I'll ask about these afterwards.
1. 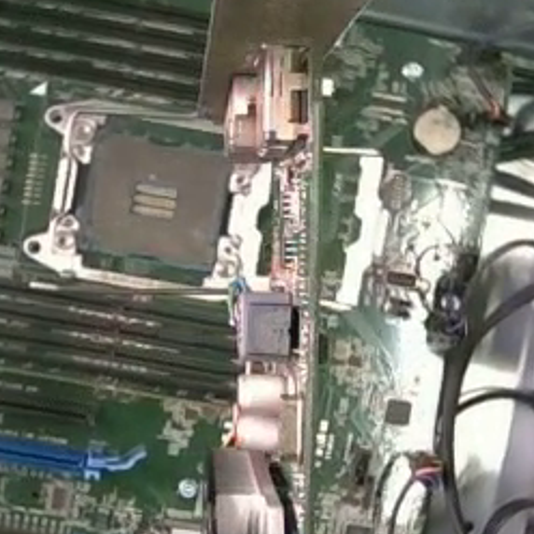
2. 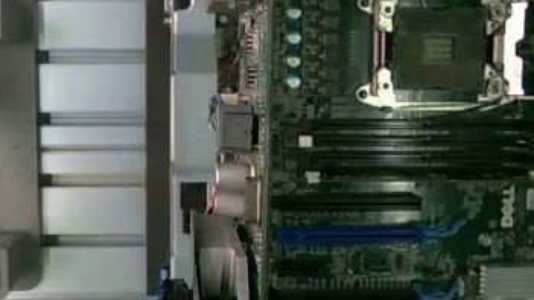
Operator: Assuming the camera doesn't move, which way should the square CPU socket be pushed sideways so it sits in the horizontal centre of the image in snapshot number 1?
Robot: right
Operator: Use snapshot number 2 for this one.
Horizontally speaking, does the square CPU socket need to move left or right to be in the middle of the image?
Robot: left
